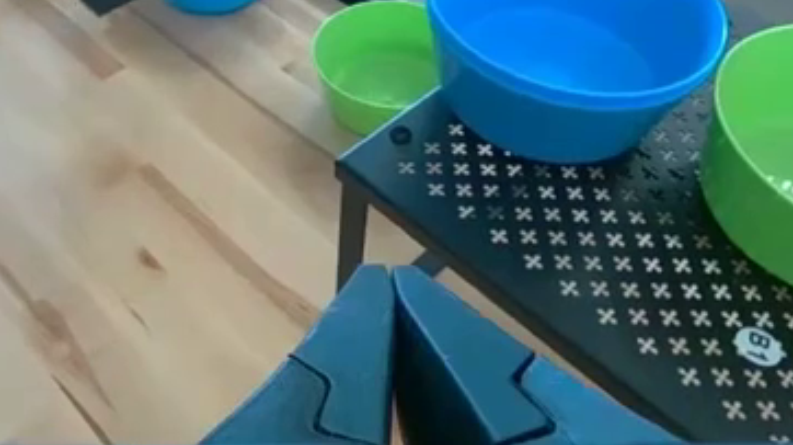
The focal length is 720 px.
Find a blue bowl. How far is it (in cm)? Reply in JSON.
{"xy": [581, 23], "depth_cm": 33.7}
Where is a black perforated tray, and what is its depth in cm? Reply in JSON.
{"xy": [750, 362], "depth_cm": 24.2}
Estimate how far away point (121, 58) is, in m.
0.570
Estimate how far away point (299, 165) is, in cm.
49.9
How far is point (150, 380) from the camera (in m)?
0.394
